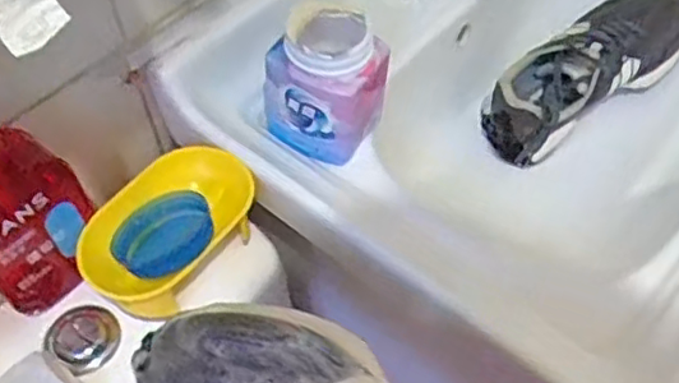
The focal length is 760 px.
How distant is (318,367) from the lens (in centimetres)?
42.8

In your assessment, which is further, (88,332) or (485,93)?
(485,93)

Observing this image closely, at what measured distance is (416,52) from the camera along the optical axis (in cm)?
83.1

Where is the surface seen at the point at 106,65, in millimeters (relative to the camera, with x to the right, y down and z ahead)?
(-196, -106, 641)

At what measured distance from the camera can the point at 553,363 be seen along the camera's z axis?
1.771ft

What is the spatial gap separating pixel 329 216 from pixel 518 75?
32.7 cm

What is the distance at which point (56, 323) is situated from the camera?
61.0 centimetres

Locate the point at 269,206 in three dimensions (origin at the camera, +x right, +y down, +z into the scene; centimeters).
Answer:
(-6.0, 1.3, 66.3)

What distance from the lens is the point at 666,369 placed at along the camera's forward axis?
53.6 cm

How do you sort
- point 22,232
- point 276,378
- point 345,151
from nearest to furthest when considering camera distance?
1. point 276,378
2. point 22,232
3. point 345,151

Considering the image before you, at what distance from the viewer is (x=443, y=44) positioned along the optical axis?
0.84 metres

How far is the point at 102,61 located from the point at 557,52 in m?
0.46

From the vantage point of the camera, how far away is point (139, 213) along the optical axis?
60.4 cm

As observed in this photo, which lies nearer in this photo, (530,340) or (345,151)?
(530,340)

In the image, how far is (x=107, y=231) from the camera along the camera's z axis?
0.60 meters

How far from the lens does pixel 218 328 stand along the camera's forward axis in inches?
16.93

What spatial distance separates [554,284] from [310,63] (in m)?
0.27

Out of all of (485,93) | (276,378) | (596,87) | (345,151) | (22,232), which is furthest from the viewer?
(485,93)

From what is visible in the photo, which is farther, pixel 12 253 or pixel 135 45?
pixel 135 45

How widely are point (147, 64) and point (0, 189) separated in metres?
0.19

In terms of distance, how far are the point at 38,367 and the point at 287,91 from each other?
29.0 cm

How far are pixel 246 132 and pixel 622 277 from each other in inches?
13.68

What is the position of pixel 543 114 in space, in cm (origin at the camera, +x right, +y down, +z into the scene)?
(21.1, -8.0, 79.0)
